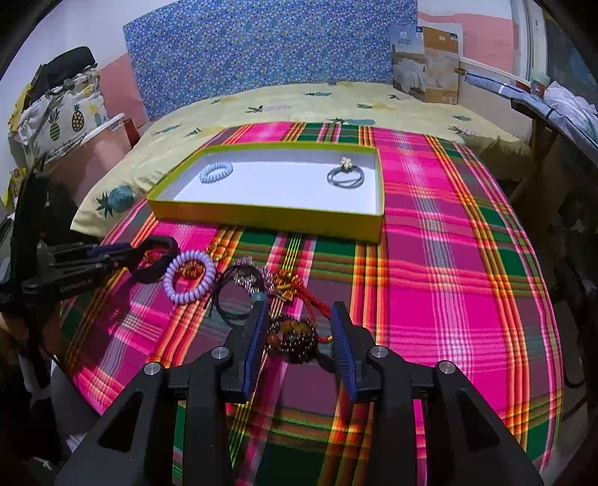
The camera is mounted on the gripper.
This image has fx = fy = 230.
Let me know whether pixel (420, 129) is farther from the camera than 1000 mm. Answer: Nope
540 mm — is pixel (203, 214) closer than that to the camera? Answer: Yep
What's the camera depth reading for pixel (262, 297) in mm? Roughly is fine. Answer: 165
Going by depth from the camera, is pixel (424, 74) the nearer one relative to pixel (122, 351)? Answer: Nope
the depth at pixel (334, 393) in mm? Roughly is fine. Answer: 125
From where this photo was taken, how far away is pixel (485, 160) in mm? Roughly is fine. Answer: 606
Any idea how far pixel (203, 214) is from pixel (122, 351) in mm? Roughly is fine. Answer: 166
